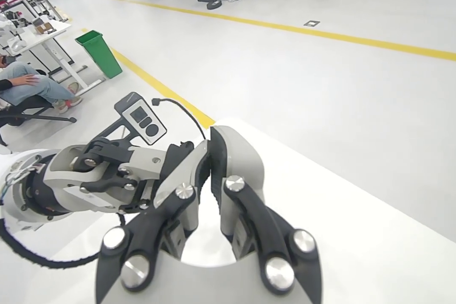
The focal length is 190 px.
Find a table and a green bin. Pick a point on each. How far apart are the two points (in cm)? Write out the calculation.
Table: pixel (345, 225), depth ≈ 31.4 cm
Green bin: pixel (98, 52), depth ≈ 210.4 cm
Offset across the image ≈ 182.4 cm
Depth offset = 210.4 − 31.4 = 179.0 cm
Total distance = √(offset across the image² + depth offset²) = √(182.4² + 179.0²) = 255.6 cm
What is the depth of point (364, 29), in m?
1.748
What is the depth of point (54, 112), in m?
2.079
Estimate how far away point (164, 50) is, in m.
2.476
